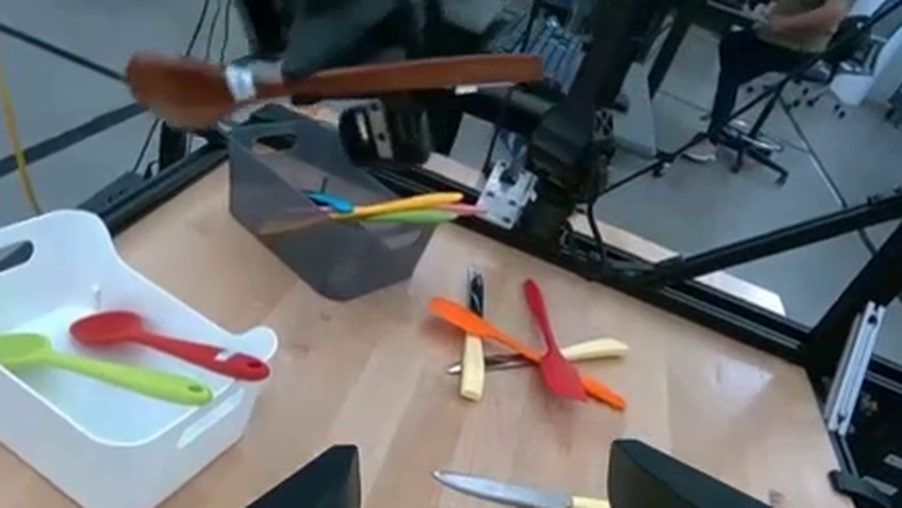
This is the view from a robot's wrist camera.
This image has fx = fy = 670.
**If each object's y is its pixel distance from the top edge of the image, which is farther from zero, the brown wooden spoon at <370, 74> or the green spatula at <105, 371>?**
The green spatula.

**A person stands opposite the camera, facing it. Is 'reach right from the brown wooden spoon at <370, 74>' the right advice for getting the red spoon at <167, 343>?**
Yes.

**To drag a cursor across this photo from the brown wooden spoon at <370, 74> to the red spoon at <167, 343>, which way would you move the mouse, left or right?**
Left.

**Which side of the image is free of the green spatula at <105, 371>, right or left?**
Right.

